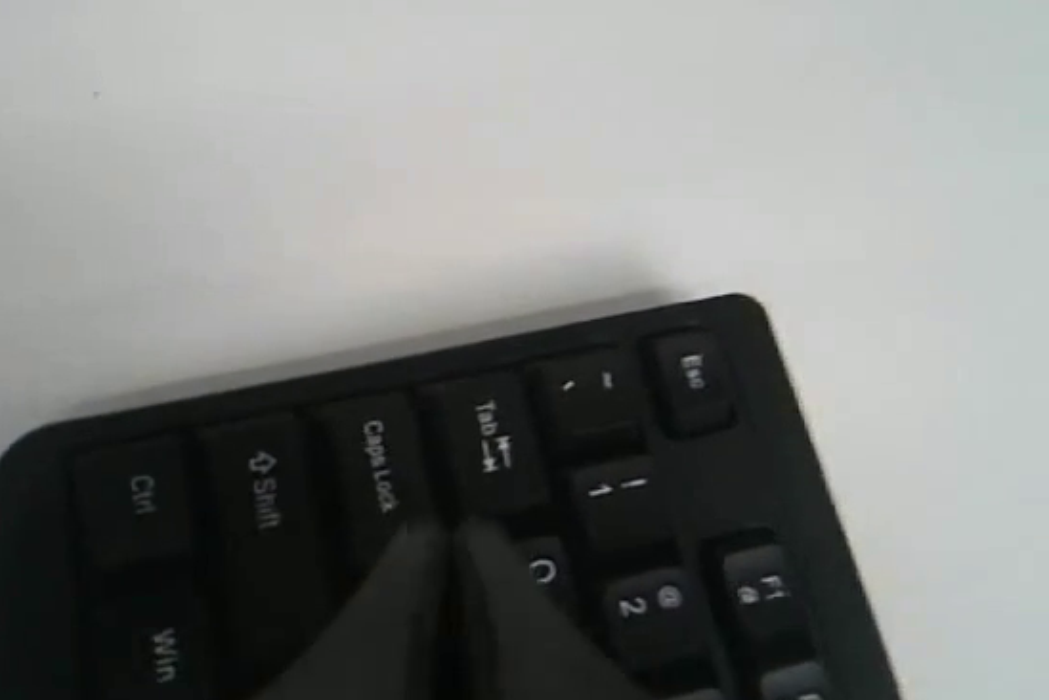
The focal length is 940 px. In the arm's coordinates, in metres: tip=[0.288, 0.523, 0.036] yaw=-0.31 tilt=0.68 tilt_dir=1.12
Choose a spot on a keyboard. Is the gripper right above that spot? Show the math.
Keyboard: at (172, 547)
Where the gripper would land: (410, 651)
Gap right in the image ≈ -0.039 m
Gap up in the image ≈ 0.015 m
Image right, in the arm's axes = (cos(yaw), sin(yaw)) = (cos(-0.31), sin(-0.31)) = (0.952, -0.305)
Image up, in the arm's axes = (-sin(yaw), cos(yaw)) = (0.305, 0.952)
Move = gap right · image right + gap up · image up = -0.039 · (0.952, -0.305) + 0.015 · (0.305, 0.952) = (-0.033, 0.026) m
New position = tip + move = (0.288, 0.523) + (-0.033, 0.026) = (0.255, 0.549) m
Distance to move = √((-0.033)² + 0.026²) = 0.042 m
Lined up (within 0.02 m)? 0.042 ≥ 0.02, so no
